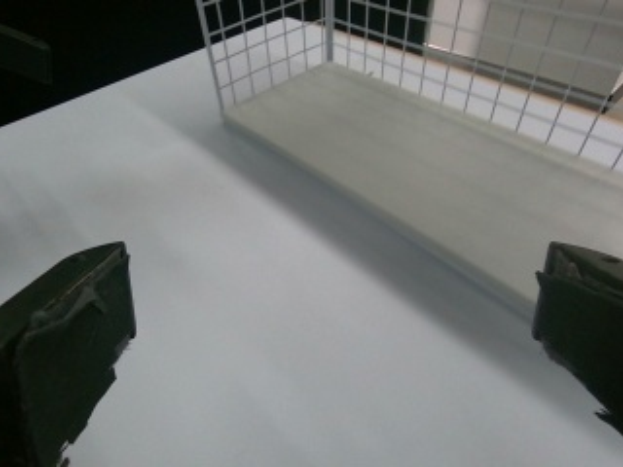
Input: Checking: how far is the surface at (156, 347) from my camera right now? (Unit: cm)
Output: about 25.8 centimetres
Input: Identify whichever of the surface at (263, 397) and the surface at (320, 263) lies farther from the camera.
Output: the surface at (320, 263)
Input: What is the distance between the camera and the surface at (232, 318)? (Unit: cm)
Output: about 27.0 centimetres
Input: Give the range difference of the surface at (217, 135) relative to the surface at (320, 322). (Unit: cm)
Output: about 15.5 centimetres
Input: Report the depth value at the surface at (304, 160). (Unit: cm)
Output: about 35.6 centimetres
